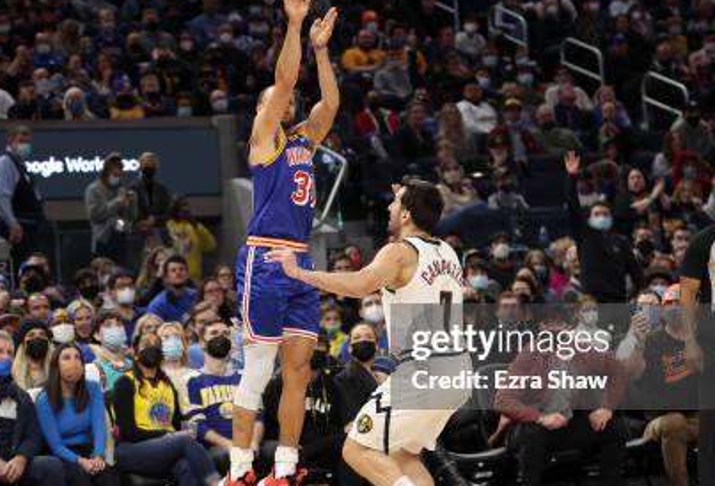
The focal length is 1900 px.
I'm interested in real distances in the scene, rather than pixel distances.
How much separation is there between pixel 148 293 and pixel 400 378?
20.9 feet

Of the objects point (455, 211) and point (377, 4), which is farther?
point (377, 4)

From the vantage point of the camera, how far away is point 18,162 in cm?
1891

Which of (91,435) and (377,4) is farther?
(377,4)

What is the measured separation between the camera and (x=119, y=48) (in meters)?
23.3

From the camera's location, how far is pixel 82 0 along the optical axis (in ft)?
80.4

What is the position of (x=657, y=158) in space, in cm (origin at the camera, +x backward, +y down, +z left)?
(-2147, -95, -337)

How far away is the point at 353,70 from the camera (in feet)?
78.0

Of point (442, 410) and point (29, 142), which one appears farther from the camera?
point (29, 142)

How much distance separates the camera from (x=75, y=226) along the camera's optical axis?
62.8 ft

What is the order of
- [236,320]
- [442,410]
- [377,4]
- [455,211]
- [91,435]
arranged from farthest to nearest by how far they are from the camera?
[377,4], [455,211], [236,320], [91,435], [442,410]

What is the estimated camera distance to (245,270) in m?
11.1

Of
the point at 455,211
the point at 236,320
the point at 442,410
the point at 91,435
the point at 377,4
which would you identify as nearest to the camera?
the point at 442,410

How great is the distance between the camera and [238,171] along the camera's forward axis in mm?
20995

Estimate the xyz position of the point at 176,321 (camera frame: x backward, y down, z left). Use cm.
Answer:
(-1523, 64, 146)

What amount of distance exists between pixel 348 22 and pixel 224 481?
600 inches

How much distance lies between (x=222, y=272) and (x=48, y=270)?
2266 millimetres

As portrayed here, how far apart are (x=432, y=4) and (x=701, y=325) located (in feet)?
46.5

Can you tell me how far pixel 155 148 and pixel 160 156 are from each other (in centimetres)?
11

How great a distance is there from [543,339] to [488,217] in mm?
4843

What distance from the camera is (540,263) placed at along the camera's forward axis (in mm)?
17569

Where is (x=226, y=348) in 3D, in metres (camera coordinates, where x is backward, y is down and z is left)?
(-13.84, 0.77, 0.96)

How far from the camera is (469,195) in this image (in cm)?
1963
